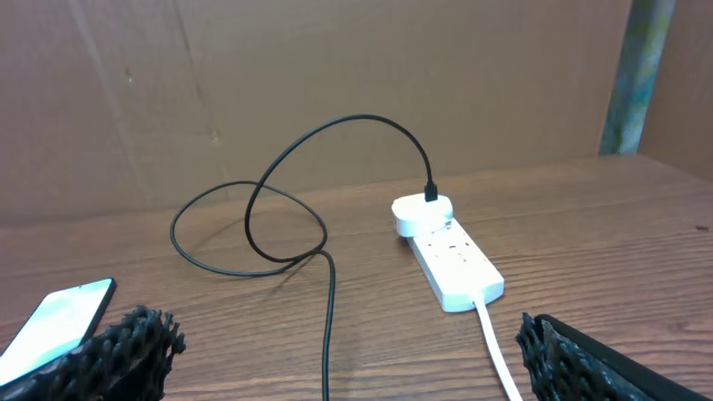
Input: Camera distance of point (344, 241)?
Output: 47.7 cm.
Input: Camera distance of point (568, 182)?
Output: 56.4 cm.
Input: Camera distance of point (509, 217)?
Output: 48.5 cm.
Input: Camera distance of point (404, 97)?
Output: 58.2 cm.
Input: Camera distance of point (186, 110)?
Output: 56.7 cm.
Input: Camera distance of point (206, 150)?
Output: 59.7 cm.
